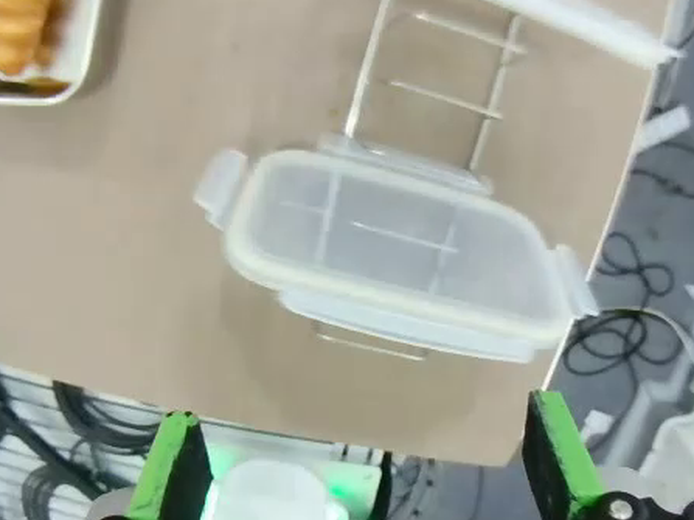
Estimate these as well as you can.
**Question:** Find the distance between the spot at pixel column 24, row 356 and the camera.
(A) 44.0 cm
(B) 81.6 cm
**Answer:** (A) 44.0 cm

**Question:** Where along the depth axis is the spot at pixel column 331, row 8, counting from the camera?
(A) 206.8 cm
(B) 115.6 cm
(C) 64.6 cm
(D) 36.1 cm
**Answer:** (D) 36.1 cm

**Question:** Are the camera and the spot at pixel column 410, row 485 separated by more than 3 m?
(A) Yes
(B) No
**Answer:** (B) No

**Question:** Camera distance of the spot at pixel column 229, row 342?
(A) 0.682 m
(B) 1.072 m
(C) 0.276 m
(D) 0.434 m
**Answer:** (D) 0.434 m

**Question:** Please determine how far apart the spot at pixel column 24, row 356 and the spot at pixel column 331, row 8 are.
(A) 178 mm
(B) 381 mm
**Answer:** (B) 381 mm

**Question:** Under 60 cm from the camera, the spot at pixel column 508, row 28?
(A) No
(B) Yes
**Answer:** (B) Yes

